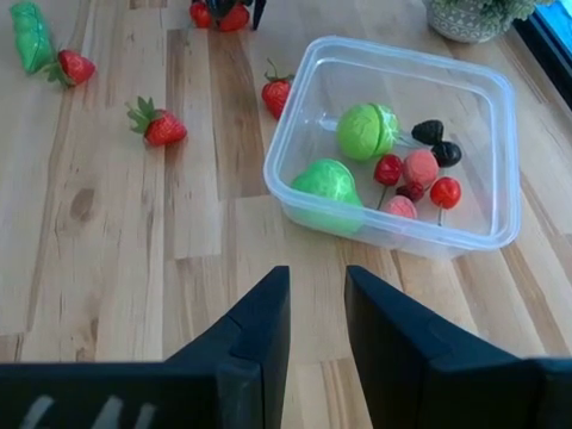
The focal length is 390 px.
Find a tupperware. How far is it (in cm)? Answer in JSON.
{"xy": [354, 72], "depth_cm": 35.5}
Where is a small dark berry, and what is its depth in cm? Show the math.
Pixel: (428, 130)
Edge pixels: (411, 132), (442, 132)
Apparent size = 442 - 411 = 31 px
True size ≈ 2.6 cm
Distance from the camera = focal length × true size / apparent size = 390 × 2.6 / 31 = 32.7 cm
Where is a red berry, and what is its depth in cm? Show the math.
Pixel: (447, 188)
Edge pixels: (435, 204), (457, 182)
Apparent size = √((457 - 435)² + (204 - 182)²) = 31 px
True size ≈ 2.4 cm
Distance from the camera = focal length × true size / apparent size = 390 × 2.4 / 31 = 30.2 cm
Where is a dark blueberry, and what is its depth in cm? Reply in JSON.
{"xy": [447, 150], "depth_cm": 32.8}
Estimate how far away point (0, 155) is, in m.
0.320
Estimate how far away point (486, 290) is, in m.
0.292
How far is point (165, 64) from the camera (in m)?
0.383
